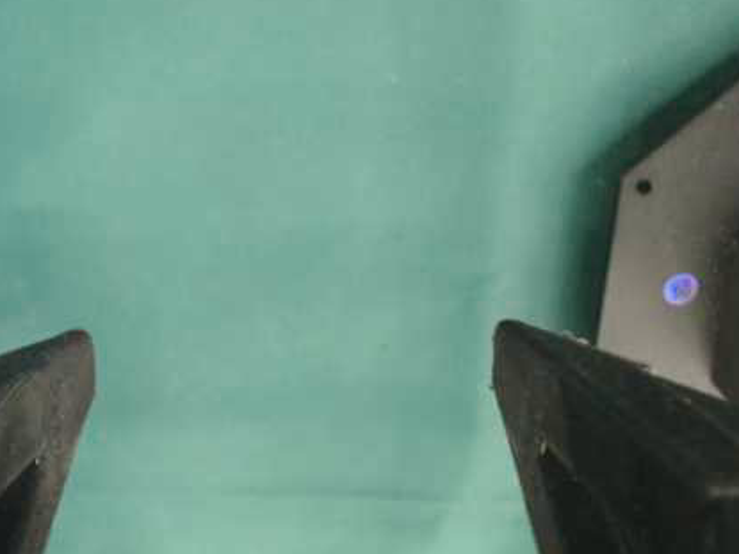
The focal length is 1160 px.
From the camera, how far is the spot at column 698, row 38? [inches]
about 13.9 in
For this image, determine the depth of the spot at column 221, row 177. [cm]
about 36.2 cm
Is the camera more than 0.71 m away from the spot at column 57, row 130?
no
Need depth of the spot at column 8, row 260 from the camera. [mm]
about 368 mm
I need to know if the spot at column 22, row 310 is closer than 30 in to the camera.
yes
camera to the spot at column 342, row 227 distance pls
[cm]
about 37.1 cm
